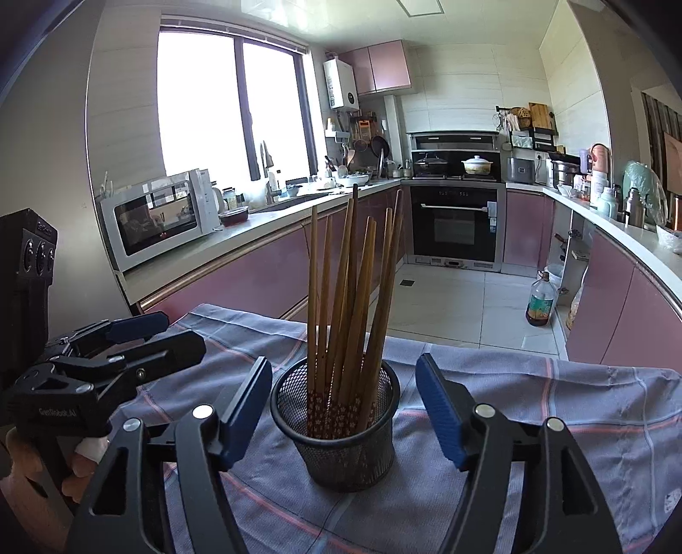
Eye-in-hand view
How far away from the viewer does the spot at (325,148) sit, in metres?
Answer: 2.04m
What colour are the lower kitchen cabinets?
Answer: Dusty pink or mauve
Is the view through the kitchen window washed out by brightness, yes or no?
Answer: Yes
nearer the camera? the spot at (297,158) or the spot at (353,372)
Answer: The spot at (353,372)
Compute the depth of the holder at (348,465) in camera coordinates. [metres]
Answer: 0.16m
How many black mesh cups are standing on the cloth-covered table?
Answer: There is one black mesh cup on the table.
